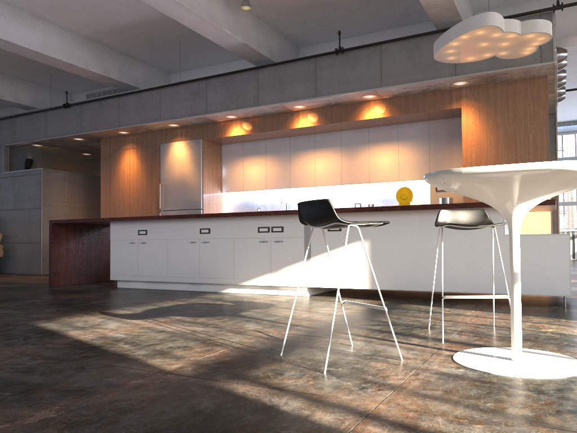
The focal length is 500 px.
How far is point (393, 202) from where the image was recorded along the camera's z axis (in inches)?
319

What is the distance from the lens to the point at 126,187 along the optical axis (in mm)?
9682

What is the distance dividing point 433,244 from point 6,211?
9.50 m

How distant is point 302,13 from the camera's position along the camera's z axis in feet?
24.1

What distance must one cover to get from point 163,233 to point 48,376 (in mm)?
4243

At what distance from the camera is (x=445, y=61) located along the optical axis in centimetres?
571

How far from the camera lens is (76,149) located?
11034 millimetres

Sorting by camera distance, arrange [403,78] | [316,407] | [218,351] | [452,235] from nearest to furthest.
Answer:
1. [316,407]
2. [218,351]
3. [452,235]
4. [403,78]

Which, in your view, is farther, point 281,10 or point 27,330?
point 281,10

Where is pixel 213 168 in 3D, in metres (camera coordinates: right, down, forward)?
(-1.76, -1.08, 9.14)

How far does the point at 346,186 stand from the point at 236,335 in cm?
548

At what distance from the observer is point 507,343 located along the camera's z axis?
117 inches

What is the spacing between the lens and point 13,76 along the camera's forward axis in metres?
9.98

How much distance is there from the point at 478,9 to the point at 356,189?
323 cm

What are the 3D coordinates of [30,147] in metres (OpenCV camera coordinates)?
(-5.82, -1.67, 10.40)

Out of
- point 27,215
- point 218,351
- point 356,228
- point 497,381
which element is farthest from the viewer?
point 27,215

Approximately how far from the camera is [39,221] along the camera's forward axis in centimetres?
1007

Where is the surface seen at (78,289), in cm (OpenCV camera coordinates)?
(-310, 83, 669)

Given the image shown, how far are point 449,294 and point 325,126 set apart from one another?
355cm

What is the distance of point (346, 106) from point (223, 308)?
4.19m

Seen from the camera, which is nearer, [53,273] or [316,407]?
[316,407]

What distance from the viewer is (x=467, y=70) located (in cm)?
638

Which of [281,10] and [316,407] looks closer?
[316,407]
